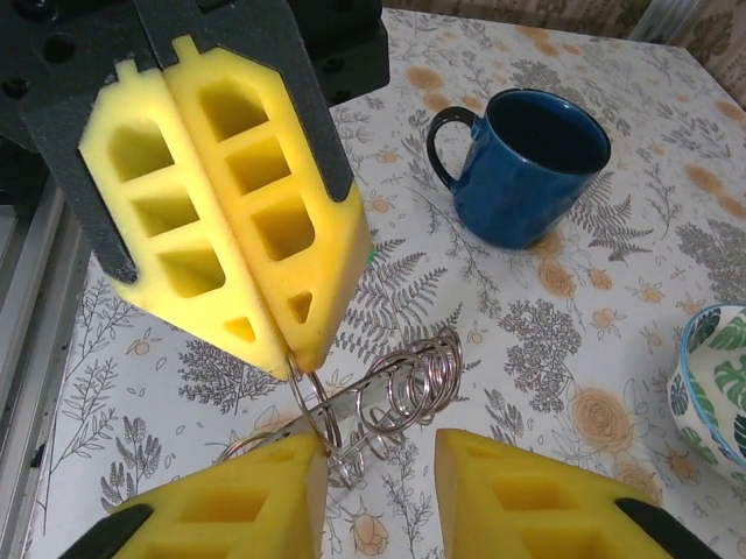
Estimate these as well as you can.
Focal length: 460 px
For the blue mug at (525,162), the width is 4.1 inches.
The patterned bowl at (713,384) has a depth from the camera of 11.9 inches.
The camera depth at the blue mug at (525,162) is 11.0 inches.
